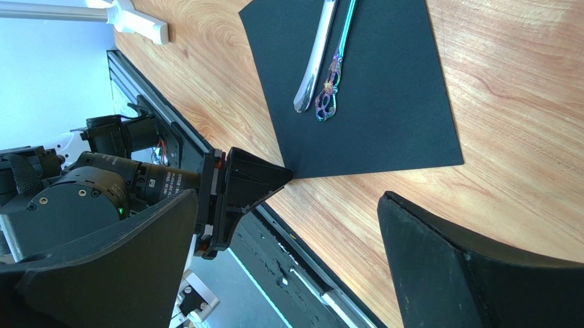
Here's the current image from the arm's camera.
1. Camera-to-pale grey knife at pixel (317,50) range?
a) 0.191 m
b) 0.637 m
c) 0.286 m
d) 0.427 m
c
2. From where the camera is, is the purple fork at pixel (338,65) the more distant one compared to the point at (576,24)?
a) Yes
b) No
a
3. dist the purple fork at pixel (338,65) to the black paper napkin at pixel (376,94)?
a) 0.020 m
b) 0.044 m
b
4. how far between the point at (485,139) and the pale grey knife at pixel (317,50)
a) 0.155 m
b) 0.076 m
a
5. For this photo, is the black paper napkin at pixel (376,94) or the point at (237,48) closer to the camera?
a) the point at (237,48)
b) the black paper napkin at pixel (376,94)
b
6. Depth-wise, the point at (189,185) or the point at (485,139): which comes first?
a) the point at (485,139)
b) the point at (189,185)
a
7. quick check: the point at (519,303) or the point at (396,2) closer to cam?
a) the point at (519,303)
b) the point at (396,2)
a
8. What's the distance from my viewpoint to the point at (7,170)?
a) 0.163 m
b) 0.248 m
b
